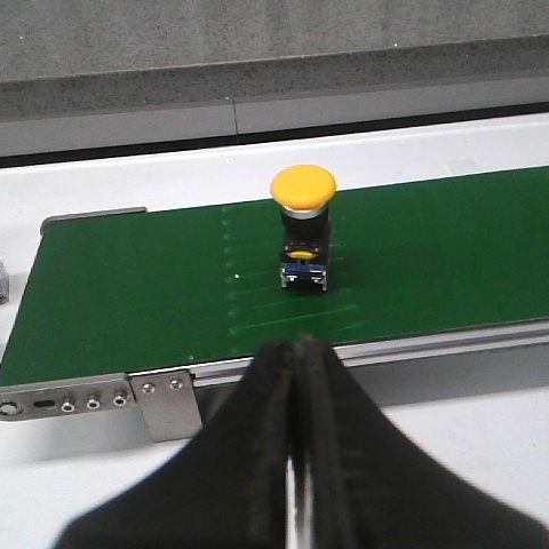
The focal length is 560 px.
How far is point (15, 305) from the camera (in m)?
0.455
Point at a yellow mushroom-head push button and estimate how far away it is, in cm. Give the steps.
Pixel: (303, 189)
Opposite edges: (298, 282), (304, 165)
Size in pixels = √((304 - 298)² + (282 - 165)²) = 117 px
Real size ≈ 7.3 cm
Distance from the camera = focal length · real size / size in pixels = 560 · 7.3 / 117 = 34.9 cm
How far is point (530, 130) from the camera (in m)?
0.623
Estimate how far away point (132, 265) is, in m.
0.384
